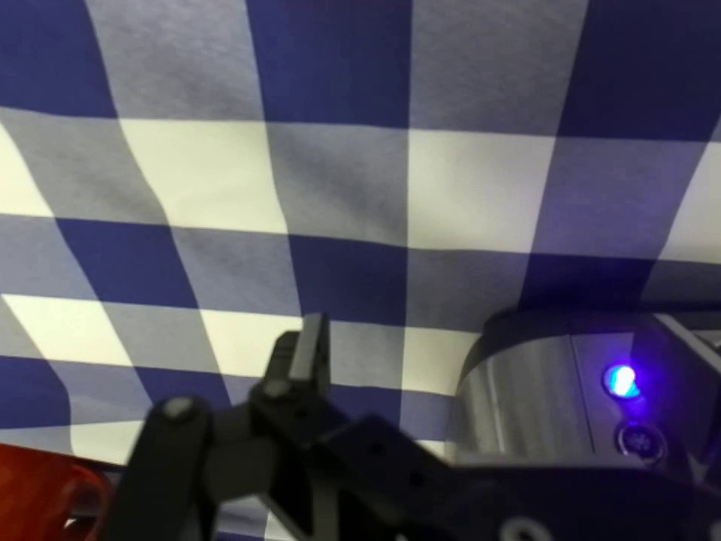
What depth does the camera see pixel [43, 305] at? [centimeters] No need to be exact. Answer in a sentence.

From the lens, pixel [43, 305] is about 24 cm away.

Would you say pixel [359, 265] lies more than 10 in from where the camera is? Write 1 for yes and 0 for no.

0

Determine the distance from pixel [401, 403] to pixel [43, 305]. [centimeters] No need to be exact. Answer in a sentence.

Going straight from pixel [401, 403] to pixel [43, 305] covers 17 cm.

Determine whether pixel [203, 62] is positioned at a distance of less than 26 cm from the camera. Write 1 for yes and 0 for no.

1

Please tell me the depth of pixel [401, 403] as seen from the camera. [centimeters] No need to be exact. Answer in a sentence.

The distance from the camera to pixel [401, 403] is 26 cm.

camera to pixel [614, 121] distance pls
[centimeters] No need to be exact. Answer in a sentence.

Pixel [614, 121] lies at roughly 16 cm from the camera.

